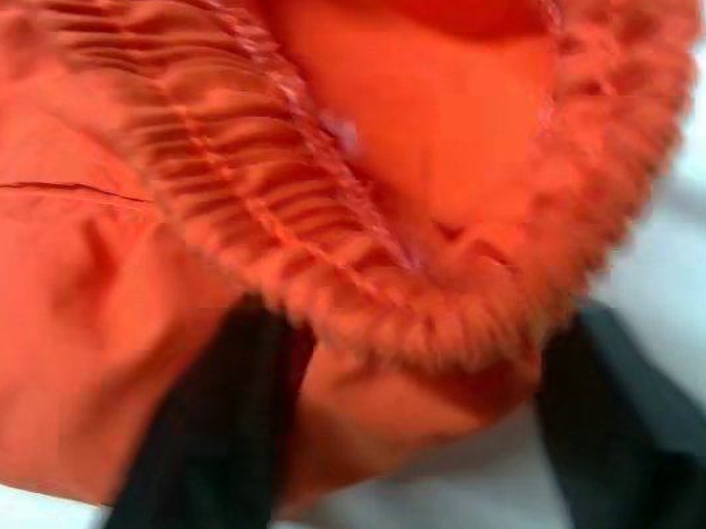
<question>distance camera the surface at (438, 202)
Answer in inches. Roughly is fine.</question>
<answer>3 in</answer>
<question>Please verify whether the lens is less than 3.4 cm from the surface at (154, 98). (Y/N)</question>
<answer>N</answer>
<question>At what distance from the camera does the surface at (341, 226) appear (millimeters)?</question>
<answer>72 mm</answer>
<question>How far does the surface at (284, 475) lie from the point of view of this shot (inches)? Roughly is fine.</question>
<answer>3 in</answer>
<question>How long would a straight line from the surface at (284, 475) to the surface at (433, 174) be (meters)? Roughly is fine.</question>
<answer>0.05 m</answer>
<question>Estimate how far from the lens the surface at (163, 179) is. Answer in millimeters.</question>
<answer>70 mm</answer>
